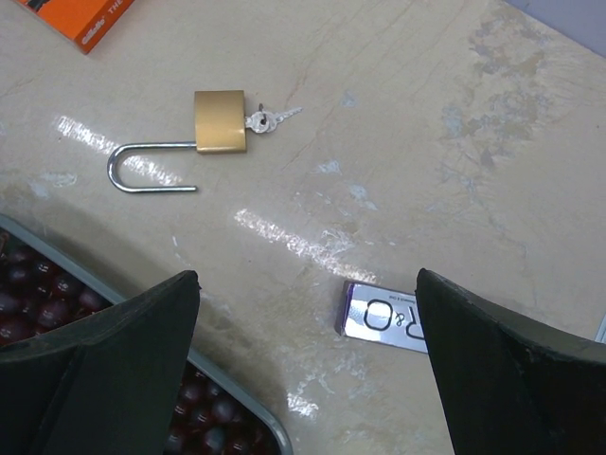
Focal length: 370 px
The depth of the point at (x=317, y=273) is 35.5 cm.
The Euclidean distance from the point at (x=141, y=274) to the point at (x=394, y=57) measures 32.4 cm.
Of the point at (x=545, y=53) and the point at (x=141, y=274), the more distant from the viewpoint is the point at (x=545, y=53).
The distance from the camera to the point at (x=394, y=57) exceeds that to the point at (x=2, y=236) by 6.8 cm.
